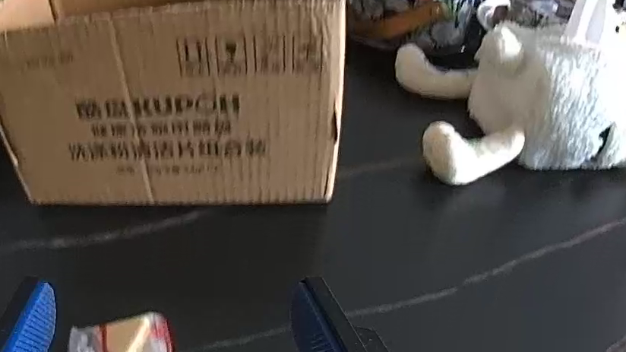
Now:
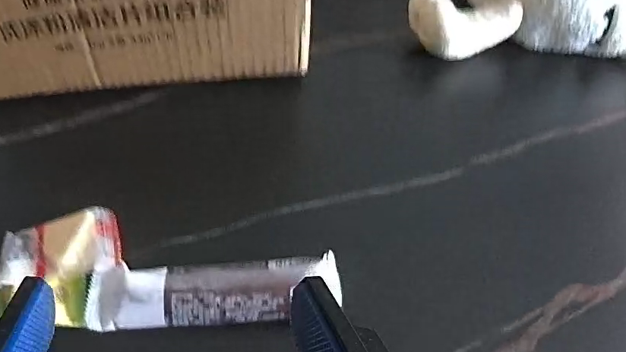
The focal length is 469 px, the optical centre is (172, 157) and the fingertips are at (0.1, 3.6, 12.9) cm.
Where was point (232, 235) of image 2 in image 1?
[262, 342]
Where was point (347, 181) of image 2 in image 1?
[360, 299]
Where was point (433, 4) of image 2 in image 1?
[445, 137]
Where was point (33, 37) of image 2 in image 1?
[98, 159]
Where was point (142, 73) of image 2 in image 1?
[191, 195]
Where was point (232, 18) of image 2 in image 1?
[272, 157]
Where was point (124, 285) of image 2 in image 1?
out of view
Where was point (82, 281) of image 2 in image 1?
out of view
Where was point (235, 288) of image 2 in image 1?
out of view
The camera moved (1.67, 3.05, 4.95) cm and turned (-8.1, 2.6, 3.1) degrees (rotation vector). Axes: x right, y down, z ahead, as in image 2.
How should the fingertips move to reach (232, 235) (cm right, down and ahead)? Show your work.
Match in image 1: (262, 342)
Lens distortion: too large to triangulate
Depth ≈ 21.8 cm
Right of the camera = (x - centre x) * depth / focal length = (232 - 172) * 21.8 / 469 = 2.8 cm
Down from the camera = (y - centre y) * depth / focal length = (235 - 157) * 21.8 / 469 = 3.6 cm
Offset = (right, down, depth) - fingertips = (2.8, 3.6, 21.8) - (0.1, 3.6, 12.9) = (2.7, 0.0, 8.9) cm
Would the fingertips close on that exact spot? no
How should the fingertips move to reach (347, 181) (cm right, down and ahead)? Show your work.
Match in image 1: (360, 299)
Lens distortion: too large to triangulate
Depth ≈ 22.7 cm
Right of the camera ≈ 8.9 cm
Down from the camera ≈ 1.2 cm
Offset = (right, down, depth) - fingertips = (8.9, 1.2, 22.7) - (0.1, 3.6, 12.9) = (8.8, -2.4, 9.8) cm
Would the fingertips close on that exact spot? no
